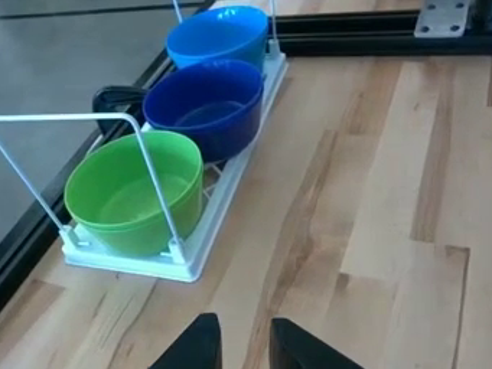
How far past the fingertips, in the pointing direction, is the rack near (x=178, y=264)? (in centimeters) Around 26.1 centimeters forward.
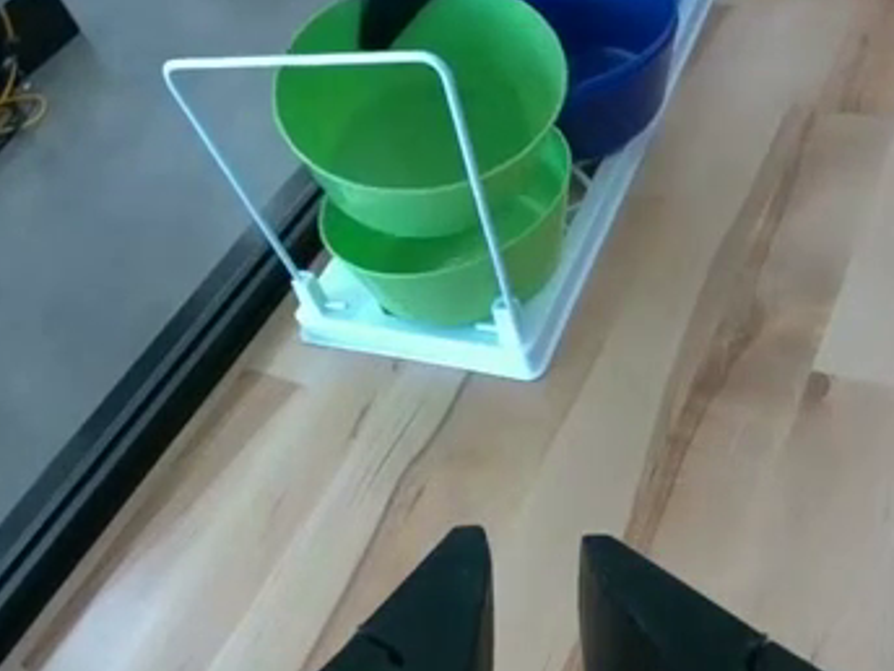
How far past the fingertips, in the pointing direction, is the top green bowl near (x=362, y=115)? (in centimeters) Around 27.4 centimeters forward.
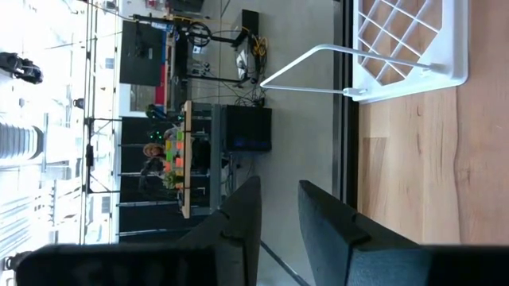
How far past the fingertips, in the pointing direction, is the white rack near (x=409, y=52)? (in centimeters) Around 19.7 centimeters forward.
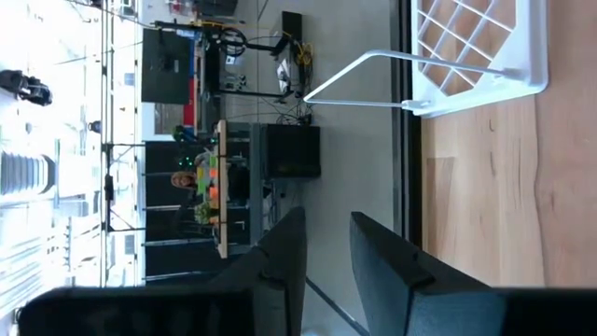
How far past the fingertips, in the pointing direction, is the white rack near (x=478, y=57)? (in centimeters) Around 19.7 centimeters forward.
